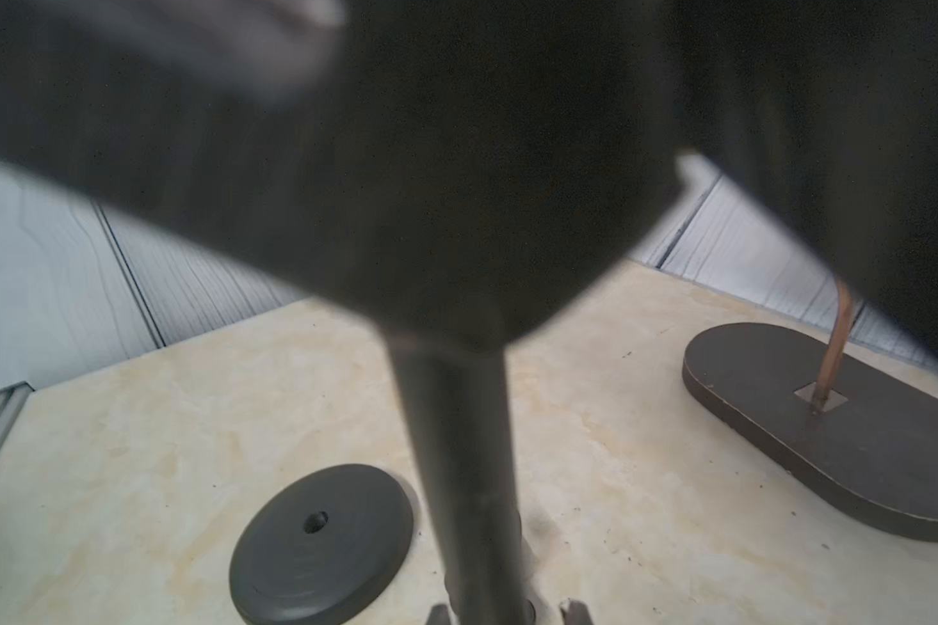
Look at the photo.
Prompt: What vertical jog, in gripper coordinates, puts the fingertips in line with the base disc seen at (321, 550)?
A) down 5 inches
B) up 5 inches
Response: A

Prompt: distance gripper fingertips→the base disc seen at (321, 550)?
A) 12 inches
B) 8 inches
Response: B

